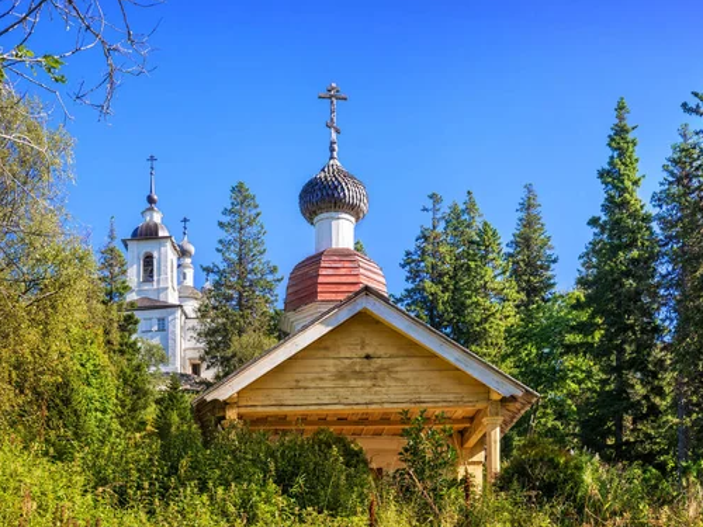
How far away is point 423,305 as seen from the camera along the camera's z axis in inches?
1691

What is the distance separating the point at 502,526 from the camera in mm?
8358

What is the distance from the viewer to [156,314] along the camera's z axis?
7749 cm

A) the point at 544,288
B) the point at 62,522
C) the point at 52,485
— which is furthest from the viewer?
the point at 544,288

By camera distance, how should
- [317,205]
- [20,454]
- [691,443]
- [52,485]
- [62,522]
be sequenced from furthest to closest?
[691,443] → [317,205] → [20,454] → [52,485] → [62,522]

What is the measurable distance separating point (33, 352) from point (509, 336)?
93.9 ft

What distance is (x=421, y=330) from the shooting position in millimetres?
11360

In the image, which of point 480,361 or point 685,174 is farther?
point 685,174

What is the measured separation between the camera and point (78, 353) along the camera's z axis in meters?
18.9

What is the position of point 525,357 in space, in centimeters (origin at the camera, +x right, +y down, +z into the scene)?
(803, 436, 3960)

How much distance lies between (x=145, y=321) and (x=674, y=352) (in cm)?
5734

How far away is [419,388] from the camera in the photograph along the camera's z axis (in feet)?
38.3

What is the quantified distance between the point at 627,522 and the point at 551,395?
28651mm

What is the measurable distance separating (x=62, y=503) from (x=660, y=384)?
94.5 ft

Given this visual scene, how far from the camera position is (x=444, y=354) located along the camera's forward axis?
11.3m

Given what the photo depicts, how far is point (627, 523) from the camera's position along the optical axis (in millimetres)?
9452

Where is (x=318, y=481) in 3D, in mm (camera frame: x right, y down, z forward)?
(-353, 2335, 9222)

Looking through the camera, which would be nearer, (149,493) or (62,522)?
(62,522)

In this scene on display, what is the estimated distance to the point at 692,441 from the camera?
27.9 m

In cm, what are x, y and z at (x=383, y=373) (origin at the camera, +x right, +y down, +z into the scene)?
(43, 149, 1171)

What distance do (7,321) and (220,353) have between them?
33972 mm

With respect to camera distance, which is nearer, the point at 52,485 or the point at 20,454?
the point at 52,485

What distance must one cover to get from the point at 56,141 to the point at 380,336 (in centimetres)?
1004
